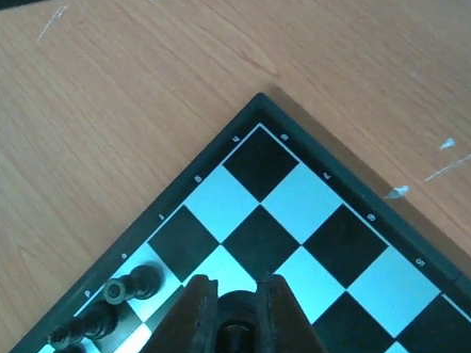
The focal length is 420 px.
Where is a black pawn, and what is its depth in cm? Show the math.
Location: (143, 282)
Edges: (105, 299), (160, 274)
Size in pixels = sqrt((160 - 105)^2 + (299 - 274)^2) = 60 px
True size ≈ 3.3 cm
Distance from the camera = focal length * true size / size in pixels = 420 * 3.3 / 60 = 23.1 cm
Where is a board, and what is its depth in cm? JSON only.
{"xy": [263, 205], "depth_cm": 23.1}
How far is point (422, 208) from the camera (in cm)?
22.7
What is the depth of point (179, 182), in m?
0.25
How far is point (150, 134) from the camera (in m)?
0.27
